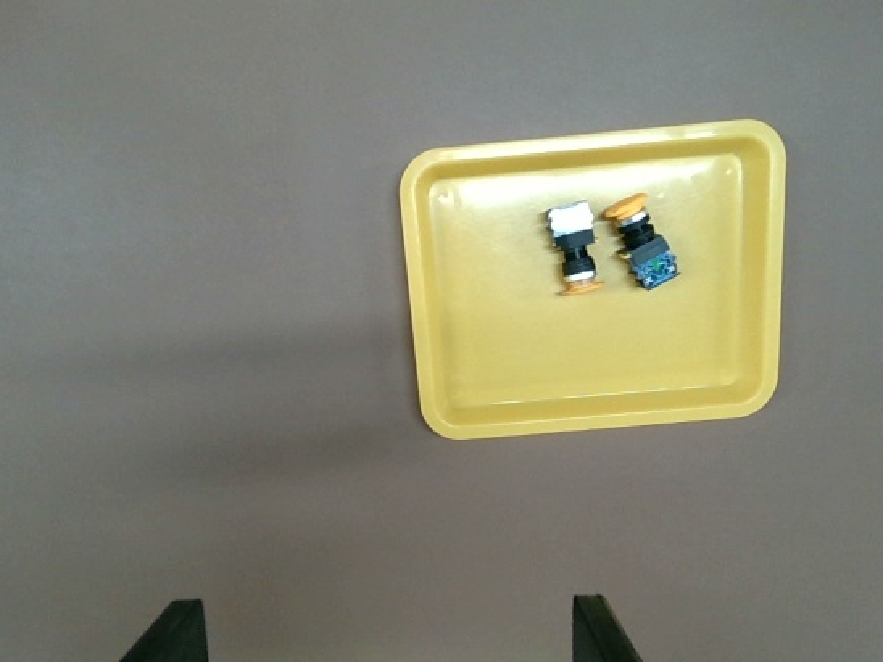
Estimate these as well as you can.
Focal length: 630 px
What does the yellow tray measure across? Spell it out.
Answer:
thirty-three centimetres
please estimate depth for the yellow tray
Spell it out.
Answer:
fifty-nine centimetres
